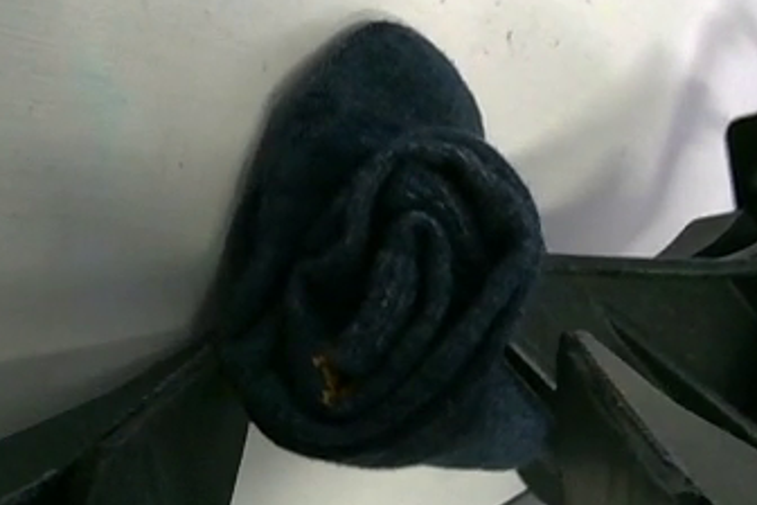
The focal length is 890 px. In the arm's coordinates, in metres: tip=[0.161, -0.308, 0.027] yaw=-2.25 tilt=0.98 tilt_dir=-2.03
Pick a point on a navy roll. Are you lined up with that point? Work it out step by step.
Navy roll: pixel (384, 240)
Spot straight below the gripper: (394, 345)
Gap right in the picture ≈ -0.007 m
Gap up in the picture ≈ 0.029 m
Picture right, in the arm's axes = (cos(yaw), sin(yaw)) = (cos(-2.25), sin(-2.25)) = (-0.628, -0.778)
Picture up, in the arm's axes = (-sin(yaw), cos(yaw)) = (0.778, -0.628)
Move = gap right × picture right + gap up × picture up = -0.007 × (-0.628, -0.778) + 0.029 × (0.778, -0.628) = (0.027, -0.013) m
Goal = tip + move = (0.161, -0.308) + (0.027, -0.013) = (0.188, -0.321) m
Length of the move = √(0.027² + (-0.013)²) = 0.030 m
Lined up (within 0.02 m)? 0.030 ≥ 0.02, so no
